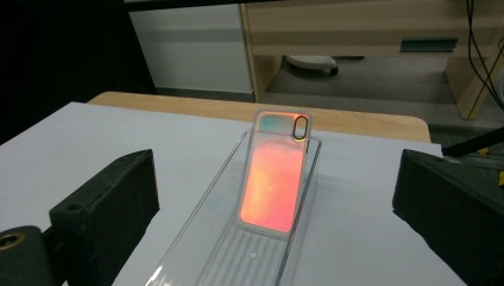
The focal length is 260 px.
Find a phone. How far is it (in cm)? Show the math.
Pixel: (282, 126)
Endpoints: (265, 232), (283, 109)
Apparent size = √((283 − 265)² + (232 − 109)²) = 124 px
Physical size ≈ 14.9 cm
Distance = focal length × physical size ÷ apparent size = 260 × 14.9 ÷ 124 = 31.2 cm
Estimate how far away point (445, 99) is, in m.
1.491
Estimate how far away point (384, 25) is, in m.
1.195
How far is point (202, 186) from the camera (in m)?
0.371
